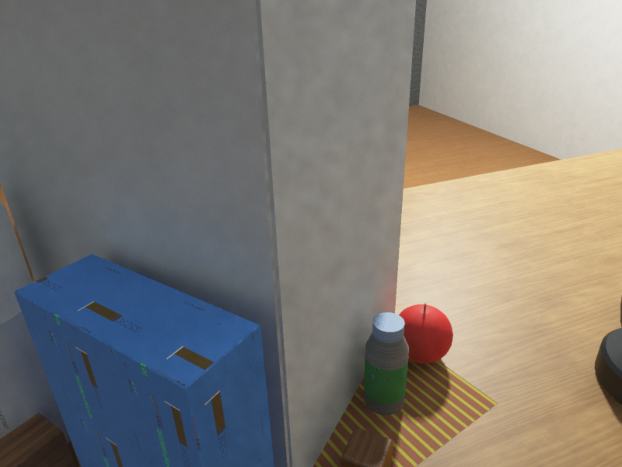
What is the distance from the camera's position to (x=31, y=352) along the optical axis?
0.400m

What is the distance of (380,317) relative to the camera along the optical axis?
0.453m

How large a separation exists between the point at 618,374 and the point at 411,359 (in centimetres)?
20.3

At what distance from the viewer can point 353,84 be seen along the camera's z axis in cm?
34.1

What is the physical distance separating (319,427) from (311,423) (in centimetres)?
2.5

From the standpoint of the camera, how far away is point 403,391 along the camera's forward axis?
18.54 inches

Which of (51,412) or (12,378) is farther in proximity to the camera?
(51,412)

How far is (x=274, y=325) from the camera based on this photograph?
1.024ft

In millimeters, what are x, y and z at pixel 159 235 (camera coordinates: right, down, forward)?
(-106, 1, 328)

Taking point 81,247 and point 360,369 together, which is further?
point 360,369

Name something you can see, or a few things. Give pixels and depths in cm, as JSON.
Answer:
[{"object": "bottle", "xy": [386, 365], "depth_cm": 44.4}]

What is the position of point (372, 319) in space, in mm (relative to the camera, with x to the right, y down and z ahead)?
(66, 93, 505)

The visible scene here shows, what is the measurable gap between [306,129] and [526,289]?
0.502m

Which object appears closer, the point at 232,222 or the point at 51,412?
the point at 232,222

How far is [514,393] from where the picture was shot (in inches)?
19.47

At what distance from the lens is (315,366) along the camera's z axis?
38.2 cm

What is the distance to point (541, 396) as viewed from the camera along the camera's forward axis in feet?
1.607

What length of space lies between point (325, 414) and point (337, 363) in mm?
47
